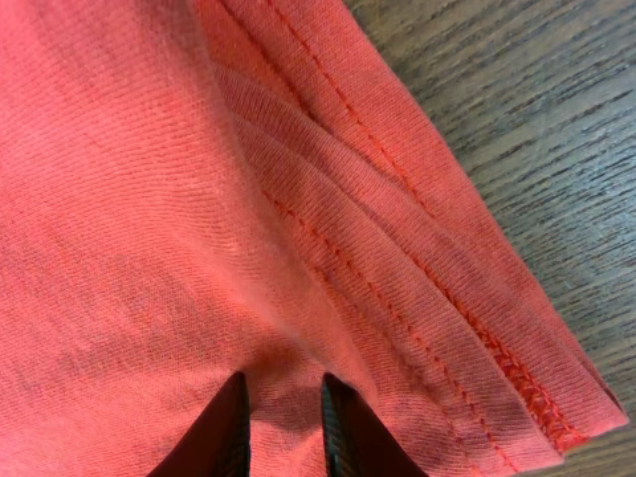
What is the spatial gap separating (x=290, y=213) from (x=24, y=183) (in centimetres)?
5.2

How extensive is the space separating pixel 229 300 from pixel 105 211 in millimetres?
30

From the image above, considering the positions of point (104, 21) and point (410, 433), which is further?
point (410, 433)

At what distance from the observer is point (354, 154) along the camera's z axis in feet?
0.25

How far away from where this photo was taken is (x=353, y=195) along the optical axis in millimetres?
78

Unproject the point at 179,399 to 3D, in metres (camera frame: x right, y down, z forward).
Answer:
(-0.032, 0.037, 0.098)

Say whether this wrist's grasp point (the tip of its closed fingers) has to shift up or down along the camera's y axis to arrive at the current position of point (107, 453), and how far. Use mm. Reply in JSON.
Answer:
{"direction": "down", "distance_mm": 21}

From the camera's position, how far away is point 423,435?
0.10m

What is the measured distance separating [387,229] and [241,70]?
38 millimetres

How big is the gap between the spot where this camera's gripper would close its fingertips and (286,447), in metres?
0.01

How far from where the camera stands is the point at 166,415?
101mm

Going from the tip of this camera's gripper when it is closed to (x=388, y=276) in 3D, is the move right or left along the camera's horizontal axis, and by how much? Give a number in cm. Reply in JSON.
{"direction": "right", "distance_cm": 1.9}

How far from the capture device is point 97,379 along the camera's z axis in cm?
9.7

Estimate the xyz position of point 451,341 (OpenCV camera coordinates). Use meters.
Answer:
(0.026, 0.020, 0.086)

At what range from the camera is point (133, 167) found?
0.08 m

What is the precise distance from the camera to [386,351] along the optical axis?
0.09 meters

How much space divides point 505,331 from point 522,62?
0.05m

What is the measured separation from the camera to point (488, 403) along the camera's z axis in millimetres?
89

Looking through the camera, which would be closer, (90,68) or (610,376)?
(90,68)

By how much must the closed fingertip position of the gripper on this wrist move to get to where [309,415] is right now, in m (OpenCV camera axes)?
(0.003, 0.005, 0.001)

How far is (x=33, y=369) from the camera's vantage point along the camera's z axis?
96 mm

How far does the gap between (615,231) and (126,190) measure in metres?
0.09

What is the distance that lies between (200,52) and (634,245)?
8.5 centimetres

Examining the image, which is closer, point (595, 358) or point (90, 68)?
point (90, 68)

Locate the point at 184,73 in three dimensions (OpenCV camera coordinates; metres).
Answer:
(-0.022, -0.027, 0.069)
